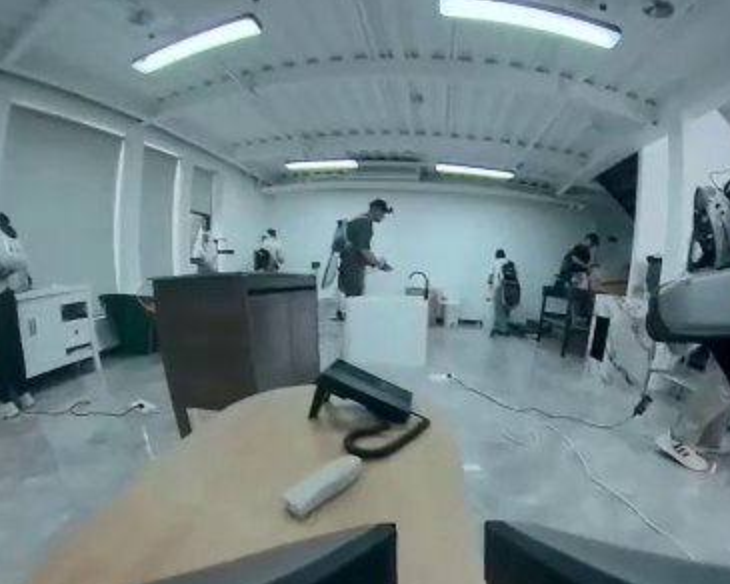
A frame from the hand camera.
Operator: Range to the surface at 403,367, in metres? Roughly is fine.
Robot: About 2.53 m
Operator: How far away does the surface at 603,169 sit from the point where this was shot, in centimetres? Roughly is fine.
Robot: About 342 cm
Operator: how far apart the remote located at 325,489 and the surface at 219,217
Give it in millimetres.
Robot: About 5464 mm
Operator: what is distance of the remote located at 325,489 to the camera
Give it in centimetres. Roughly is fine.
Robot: About 33 cm
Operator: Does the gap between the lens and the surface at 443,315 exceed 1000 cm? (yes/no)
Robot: No
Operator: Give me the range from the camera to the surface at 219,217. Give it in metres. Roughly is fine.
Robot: About 5.04 m
